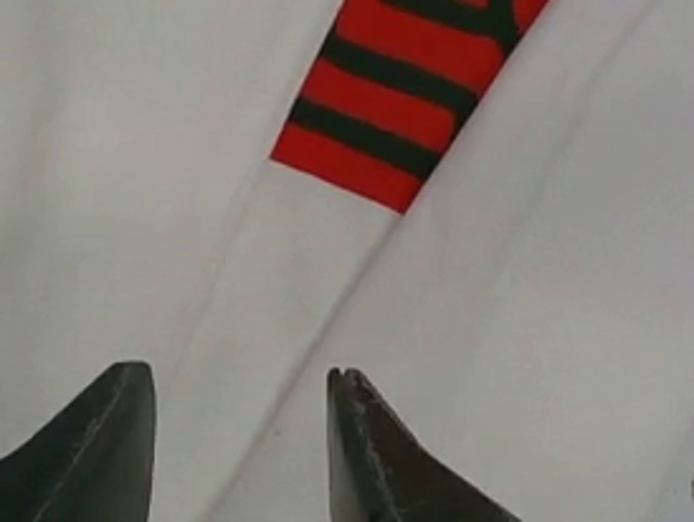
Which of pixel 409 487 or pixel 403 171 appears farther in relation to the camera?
pixel 403 171

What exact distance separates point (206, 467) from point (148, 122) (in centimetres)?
8.5

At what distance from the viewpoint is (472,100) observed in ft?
0.831

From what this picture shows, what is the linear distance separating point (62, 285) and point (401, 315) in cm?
8.4

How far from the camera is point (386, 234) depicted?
250 millimetres

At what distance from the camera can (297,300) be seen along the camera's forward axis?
0.245 meters

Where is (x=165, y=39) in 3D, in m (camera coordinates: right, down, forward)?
(-0.043, -0.053, 0.230)

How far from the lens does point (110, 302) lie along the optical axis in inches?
9.14

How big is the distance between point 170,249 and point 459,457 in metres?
0.093

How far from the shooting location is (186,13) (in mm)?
231

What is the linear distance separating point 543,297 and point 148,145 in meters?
0.110

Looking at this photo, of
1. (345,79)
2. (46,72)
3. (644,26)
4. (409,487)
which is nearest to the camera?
(409,487)

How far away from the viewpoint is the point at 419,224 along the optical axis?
0.826ft

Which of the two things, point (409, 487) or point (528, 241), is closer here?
point (409, 487)

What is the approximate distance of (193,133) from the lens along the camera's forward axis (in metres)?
0.234

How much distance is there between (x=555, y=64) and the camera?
256mm

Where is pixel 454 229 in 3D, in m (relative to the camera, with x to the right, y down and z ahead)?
(0.027, -0.008, 0.254)

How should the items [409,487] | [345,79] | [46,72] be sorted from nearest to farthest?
[409,487]
[46,72]
[345,79]

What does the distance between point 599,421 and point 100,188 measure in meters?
0.146

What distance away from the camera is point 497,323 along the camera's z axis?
0.261 metres

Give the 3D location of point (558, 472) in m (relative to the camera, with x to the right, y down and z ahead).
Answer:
(0.056, 0.056, 0.271)

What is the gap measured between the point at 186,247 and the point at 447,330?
0.071 meters

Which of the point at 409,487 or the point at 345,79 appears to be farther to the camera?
the point at 345,79
